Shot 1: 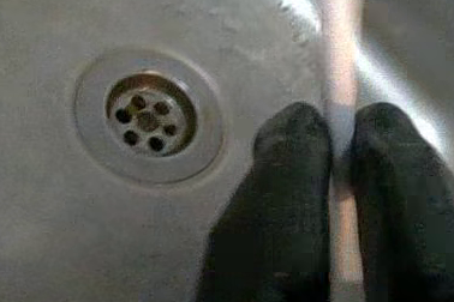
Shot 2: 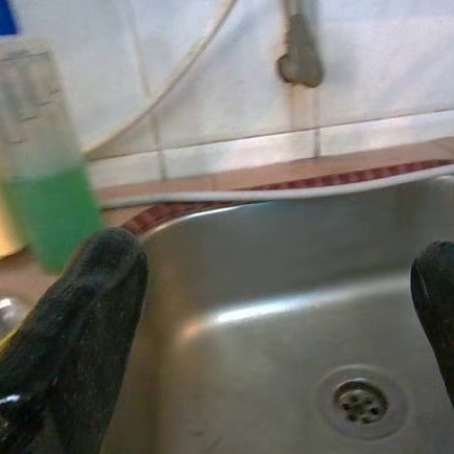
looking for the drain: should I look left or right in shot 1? left
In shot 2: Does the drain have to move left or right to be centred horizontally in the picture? left
